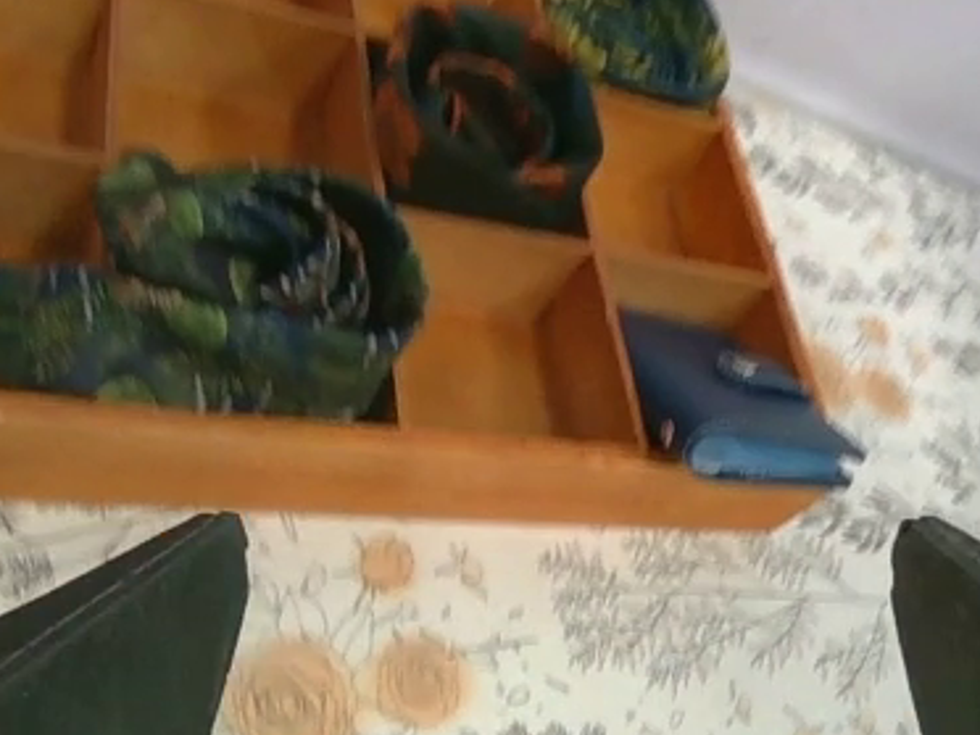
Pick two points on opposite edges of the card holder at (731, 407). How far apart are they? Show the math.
Physical size ~ 8.6 cm
Opposite edges: (627, 358), (846, 480)
Apparent size = sqrt((846 - 627)**2 + (480 - 358)**2) = 251 px
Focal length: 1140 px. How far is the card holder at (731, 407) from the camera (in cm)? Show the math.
Distance from the camera = focal length * physical size / apparent size = 1140 * 8.6 / 251 = 39.1 cm
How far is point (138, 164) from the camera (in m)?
0.309
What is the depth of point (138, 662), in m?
0.114
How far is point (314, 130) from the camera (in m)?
0.423
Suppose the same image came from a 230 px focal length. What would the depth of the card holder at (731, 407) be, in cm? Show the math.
Distance from the camera = focal length * physical size / apparent size = 230 * 8.6 / 251 = 7.9 cm
